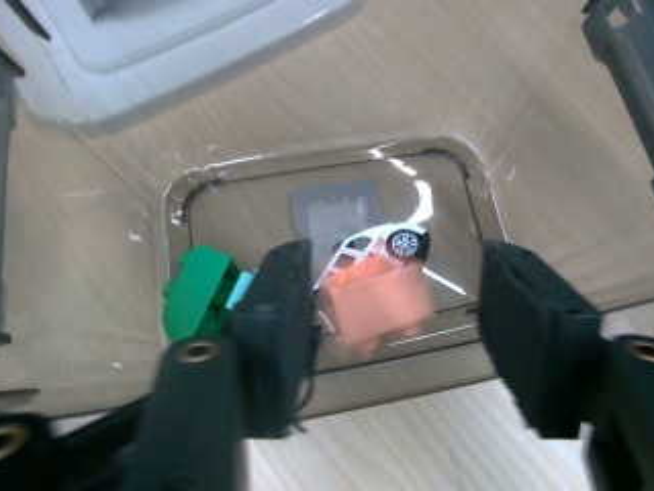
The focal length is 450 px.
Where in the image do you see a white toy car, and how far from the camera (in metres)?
(383, 244), 0.208 metres

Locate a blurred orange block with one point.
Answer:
[377, 301]

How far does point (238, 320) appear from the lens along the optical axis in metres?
0.074

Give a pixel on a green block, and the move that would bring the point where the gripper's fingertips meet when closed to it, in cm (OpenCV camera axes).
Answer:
(199,293), offset (-7.6, 1.6, 9.9)

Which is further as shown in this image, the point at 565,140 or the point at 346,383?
the point at 565,140

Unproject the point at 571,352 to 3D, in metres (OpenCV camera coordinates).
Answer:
(0.039, 0.017, 0.068)

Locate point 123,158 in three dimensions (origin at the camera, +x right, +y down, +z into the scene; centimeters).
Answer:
(-12.0, -5.2, 27.3)

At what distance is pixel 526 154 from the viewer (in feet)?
0.899

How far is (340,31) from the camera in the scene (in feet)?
0.999

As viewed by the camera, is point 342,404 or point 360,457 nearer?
point 342,404

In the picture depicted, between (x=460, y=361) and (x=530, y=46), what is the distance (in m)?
0.281

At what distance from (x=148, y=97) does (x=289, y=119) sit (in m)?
0.085

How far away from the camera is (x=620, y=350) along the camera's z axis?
0.211 ft

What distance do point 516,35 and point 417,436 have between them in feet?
0.903

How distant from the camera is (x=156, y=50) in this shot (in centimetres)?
28.8

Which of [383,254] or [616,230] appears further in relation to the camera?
[616,230]

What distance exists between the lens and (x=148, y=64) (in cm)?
28.4

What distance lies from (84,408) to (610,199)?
0.290 meters

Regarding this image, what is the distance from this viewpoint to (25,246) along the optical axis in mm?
257

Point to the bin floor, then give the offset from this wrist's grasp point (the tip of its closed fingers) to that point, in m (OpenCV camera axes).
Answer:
(80,254), offset (-0.152, -0.001, 0.143)

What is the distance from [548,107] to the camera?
0.937 feet
